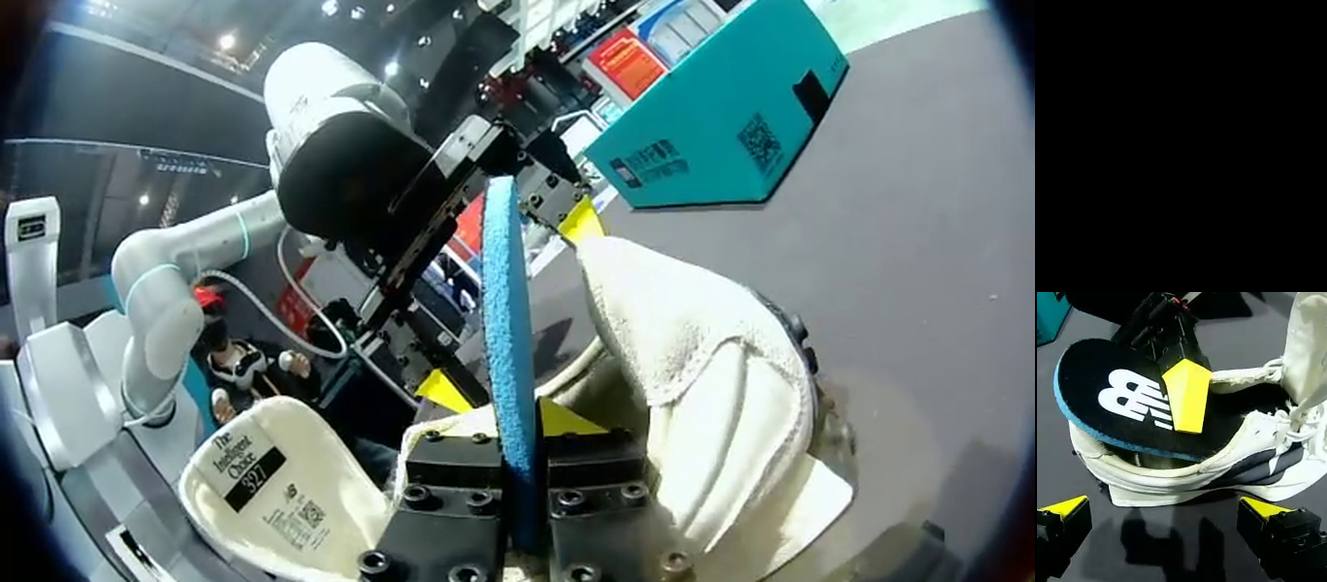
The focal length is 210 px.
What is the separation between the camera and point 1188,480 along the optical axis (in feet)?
0.397

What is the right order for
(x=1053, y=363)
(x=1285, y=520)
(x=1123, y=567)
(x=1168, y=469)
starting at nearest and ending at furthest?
(x=1285, y=520)
(x=1168, y=469)
(x=1123, y=567)
(x=1053, y=363)

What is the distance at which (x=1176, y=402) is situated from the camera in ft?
0.367

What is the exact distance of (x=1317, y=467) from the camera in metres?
0.157

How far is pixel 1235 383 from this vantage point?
0.445 ft

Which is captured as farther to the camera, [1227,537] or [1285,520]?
[1227,537]

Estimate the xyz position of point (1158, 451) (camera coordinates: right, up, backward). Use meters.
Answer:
(-0.011, -0.007, -0.097)

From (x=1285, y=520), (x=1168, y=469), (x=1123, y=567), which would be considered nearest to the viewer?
(x=1285, y=520)

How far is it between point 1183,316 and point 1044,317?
0.296 meters

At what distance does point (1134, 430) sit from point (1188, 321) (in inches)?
3.56

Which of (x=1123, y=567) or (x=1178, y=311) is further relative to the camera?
(x=1123, y=567)

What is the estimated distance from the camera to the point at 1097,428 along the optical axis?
78 millimetres

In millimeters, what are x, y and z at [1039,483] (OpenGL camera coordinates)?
(-168, -58, -196)

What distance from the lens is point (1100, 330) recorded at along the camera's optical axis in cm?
29.8

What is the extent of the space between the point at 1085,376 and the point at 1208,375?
0.069 meters

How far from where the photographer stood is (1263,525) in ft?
0.262

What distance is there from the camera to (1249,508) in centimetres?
9.8

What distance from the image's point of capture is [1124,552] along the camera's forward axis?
0.561 ft

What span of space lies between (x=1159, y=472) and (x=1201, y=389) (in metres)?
0.054

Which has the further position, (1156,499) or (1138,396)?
(1156,499)

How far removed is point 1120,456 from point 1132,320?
0.364 feet

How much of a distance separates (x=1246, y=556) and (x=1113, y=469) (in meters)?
0.151

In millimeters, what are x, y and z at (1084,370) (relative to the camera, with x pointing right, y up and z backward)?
(-45, 31, -83)
